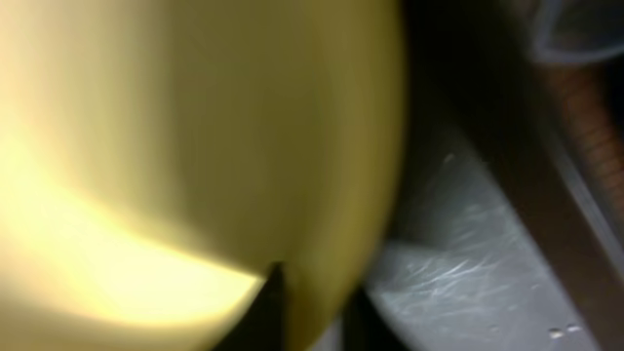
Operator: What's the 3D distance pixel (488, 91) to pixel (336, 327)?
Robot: Looks like 8.1 cm.
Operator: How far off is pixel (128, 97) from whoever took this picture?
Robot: It's 8.5 cm away.
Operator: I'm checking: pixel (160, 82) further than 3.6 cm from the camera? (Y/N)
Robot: Y.
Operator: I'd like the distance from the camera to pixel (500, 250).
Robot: Somewhere near 8.6 cm.
